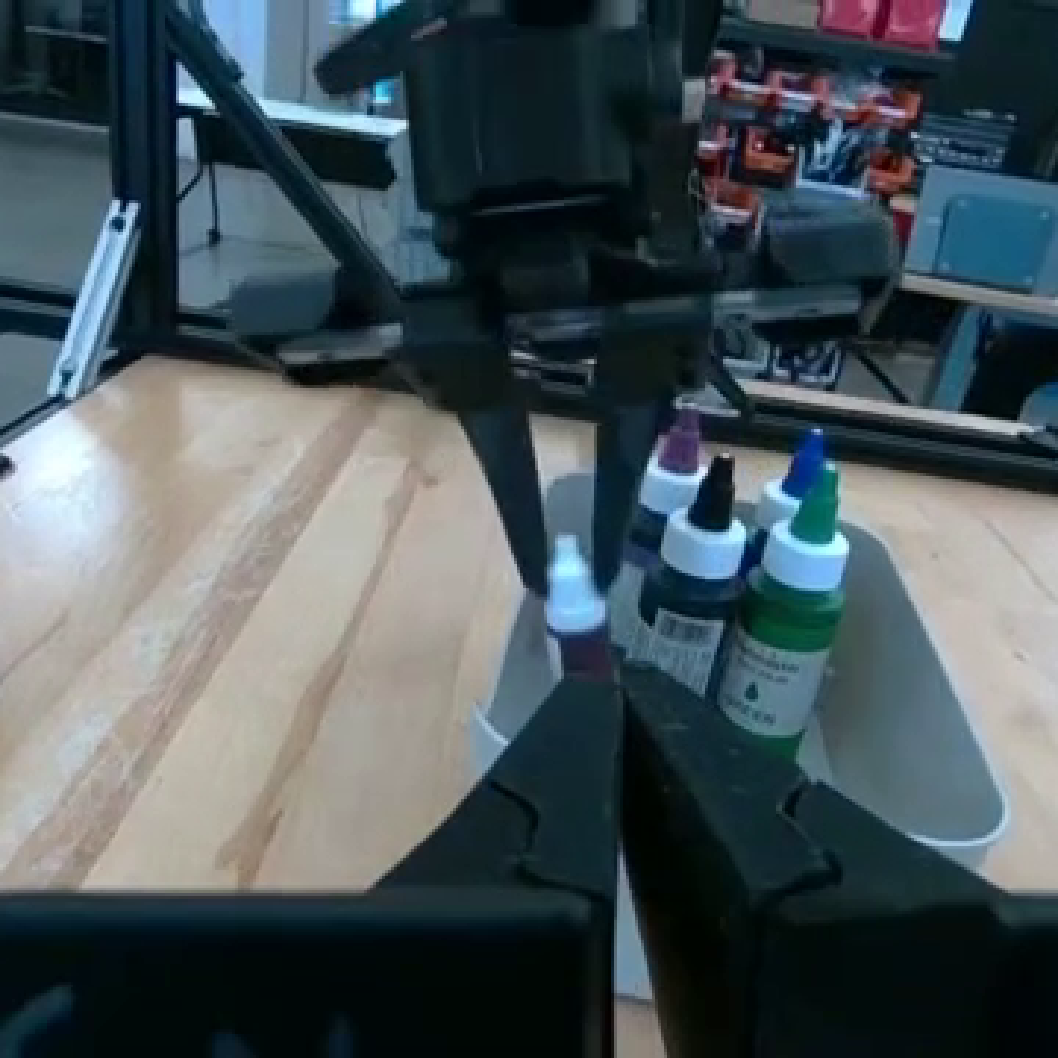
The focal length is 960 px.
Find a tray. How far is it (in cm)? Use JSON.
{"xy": [891, 747], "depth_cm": 31.2}
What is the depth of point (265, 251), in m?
4.496
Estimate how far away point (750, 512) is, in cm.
38.8
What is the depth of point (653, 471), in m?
0.357
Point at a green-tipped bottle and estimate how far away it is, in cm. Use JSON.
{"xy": [789, 618], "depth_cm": 33.0}
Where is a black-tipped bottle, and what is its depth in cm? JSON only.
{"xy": [689, 589], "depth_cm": 32.5}
